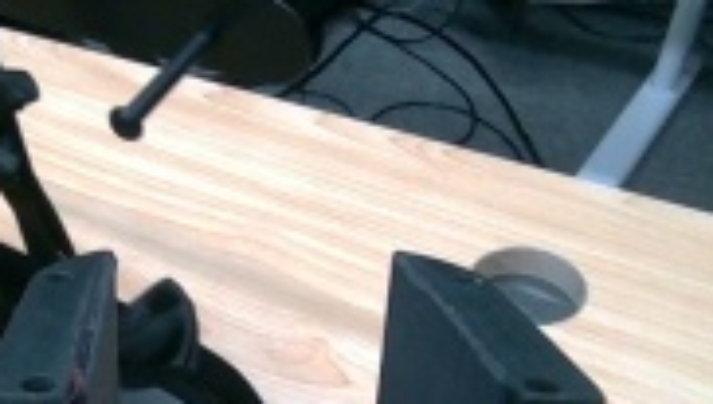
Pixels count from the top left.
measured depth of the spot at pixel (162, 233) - 16.7 inches
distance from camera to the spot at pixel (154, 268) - 15.9 inches
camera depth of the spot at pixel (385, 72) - 70.8 inches
